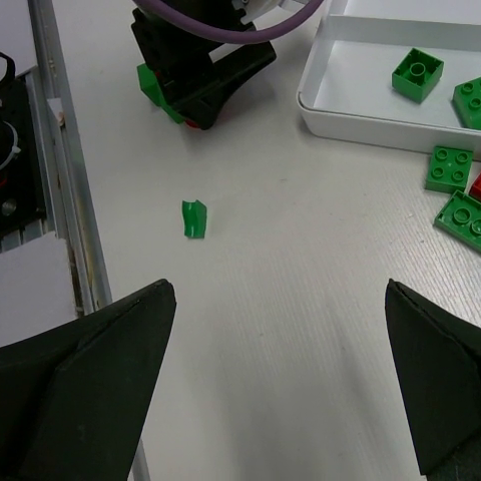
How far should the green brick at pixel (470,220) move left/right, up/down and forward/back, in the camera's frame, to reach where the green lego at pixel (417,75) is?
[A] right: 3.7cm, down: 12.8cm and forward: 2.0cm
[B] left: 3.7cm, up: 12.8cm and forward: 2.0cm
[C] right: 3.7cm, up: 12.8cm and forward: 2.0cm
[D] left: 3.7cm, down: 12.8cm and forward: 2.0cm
B
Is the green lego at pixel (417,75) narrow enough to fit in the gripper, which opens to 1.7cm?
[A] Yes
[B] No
B
